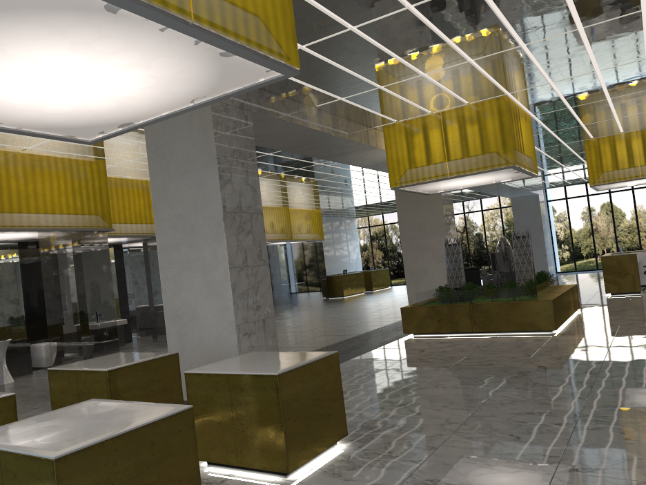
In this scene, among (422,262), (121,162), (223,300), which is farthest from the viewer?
(422,262)

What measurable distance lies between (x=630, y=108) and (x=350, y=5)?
1412cm

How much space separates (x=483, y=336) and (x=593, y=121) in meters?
9.18

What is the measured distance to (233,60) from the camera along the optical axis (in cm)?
530

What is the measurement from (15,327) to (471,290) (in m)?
12.5

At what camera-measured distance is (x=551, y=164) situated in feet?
105

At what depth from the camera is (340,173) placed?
984 inches

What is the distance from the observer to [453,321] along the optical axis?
17002mm

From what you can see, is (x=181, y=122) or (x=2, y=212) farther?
(x=2, y=212)

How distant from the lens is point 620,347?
13.5 metres

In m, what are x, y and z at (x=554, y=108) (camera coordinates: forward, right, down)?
(18.54, 6.18, -3.69)

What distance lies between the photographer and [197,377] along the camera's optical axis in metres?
6.75

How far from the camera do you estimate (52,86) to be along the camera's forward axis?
198 inches

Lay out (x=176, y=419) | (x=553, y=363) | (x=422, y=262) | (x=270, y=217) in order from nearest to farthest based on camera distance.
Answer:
(x=176, y=419) < (x=553, y=363) < (x=422, y=262) < (x=270, y=217)

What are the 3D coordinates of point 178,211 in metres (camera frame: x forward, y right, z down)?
(10.67, -2.63, -0.58)

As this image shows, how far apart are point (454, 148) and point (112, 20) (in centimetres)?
1342

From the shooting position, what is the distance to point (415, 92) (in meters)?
14.3

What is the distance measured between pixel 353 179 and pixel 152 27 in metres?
23.5

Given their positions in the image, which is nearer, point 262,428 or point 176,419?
point 176,419

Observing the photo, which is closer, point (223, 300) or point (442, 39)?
point (223, 300)

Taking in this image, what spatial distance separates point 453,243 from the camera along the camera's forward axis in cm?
1939

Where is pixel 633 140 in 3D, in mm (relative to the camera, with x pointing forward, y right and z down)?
(24974, 10878, -3648)

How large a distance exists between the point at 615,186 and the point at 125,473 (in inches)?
1043
